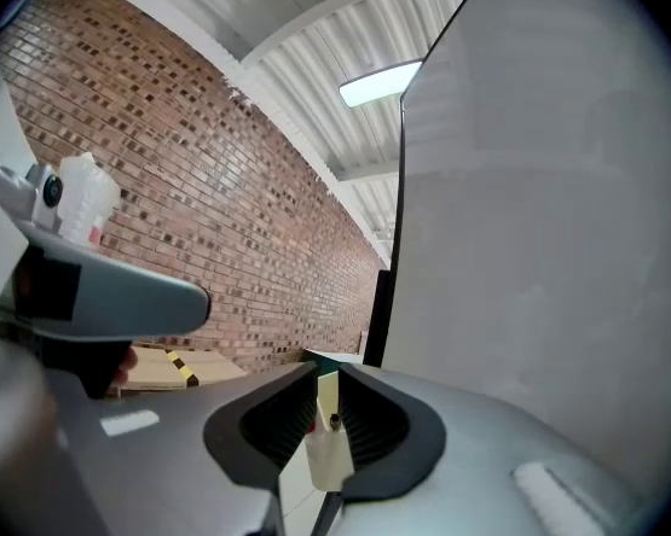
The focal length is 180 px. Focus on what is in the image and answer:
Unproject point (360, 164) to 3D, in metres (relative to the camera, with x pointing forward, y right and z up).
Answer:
(2.278, 0.345, 1.394)

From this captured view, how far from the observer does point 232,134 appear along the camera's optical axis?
40.70 inches

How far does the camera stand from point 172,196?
775 millimetres

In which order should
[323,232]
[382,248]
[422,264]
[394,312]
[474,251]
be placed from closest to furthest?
[474,251] → [422,264] → [394,312] → [323,232] → [382,248]

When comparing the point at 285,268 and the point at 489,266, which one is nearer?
the point at 489,266

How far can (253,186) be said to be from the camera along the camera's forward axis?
49.11 inches

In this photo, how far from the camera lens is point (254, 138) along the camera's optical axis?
1.19 meters

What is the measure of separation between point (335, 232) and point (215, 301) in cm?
163.5

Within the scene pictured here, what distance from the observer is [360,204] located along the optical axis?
3180mm

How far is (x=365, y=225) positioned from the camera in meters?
3.16

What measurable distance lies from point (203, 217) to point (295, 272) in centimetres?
93.2

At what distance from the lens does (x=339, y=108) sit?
5.048ft

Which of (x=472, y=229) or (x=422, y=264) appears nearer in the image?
(x=472, y=229)

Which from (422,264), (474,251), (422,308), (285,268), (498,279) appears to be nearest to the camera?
(498,279)

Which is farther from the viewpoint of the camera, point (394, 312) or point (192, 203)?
point (192, 203)

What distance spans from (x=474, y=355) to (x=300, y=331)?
5.853ft

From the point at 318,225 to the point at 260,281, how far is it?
3.129ft

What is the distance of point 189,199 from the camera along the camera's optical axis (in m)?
0.86

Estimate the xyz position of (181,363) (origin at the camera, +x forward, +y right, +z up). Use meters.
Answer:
(0.589, -0.665, -0.413)

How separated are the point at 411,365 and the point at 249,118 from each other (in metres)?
1.76

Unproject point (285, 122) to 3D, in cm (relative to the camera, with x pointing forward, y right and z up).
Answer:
(144.4, -45.9, 138.7)

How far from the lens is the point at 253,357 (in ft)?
4.20

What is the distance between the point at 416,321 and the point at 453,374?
0.278 feet
